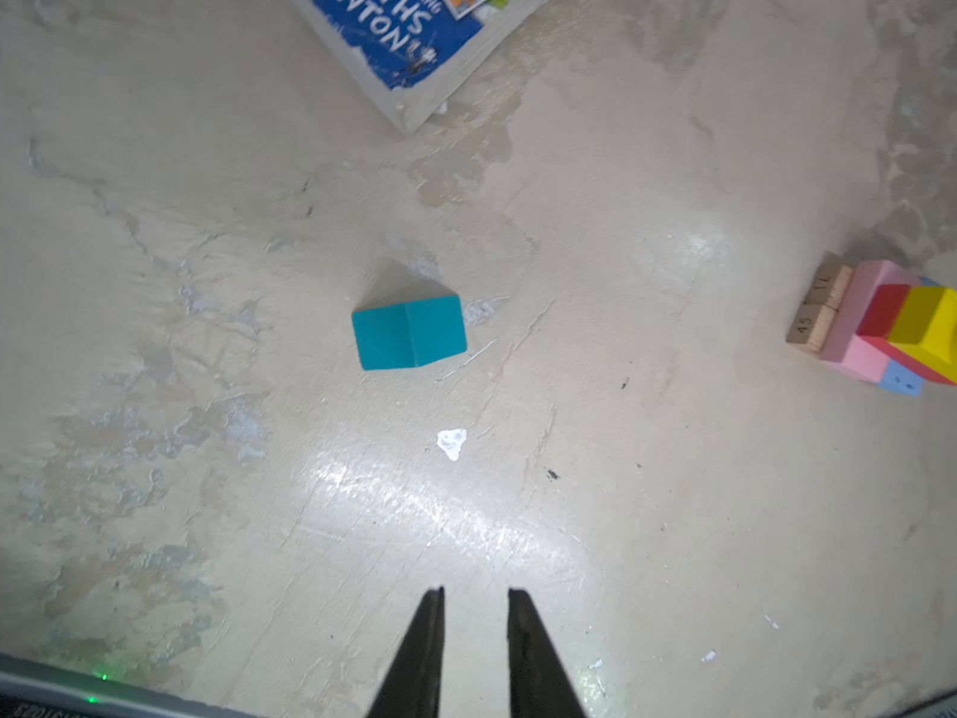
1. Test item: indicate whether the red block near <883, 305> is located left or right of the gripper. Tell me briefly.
My answer: right.
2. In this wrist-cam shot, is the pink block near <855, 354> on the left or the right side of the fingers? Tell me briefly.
Hmm, right.
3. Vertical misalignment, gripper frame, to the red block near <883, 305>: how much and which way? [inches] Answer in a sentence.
Nudge it 0.4 inches up.
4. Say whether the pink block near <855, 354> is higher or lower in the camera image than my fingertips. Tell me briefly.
The pink block near <855, 354> is higher in the camera image.
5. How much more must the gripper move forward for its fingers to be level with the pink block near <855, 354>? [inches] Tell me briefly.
Around 5.4 inches forward.
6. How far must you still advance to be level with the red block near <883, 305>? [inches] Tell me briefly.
5.5 inches ahead.
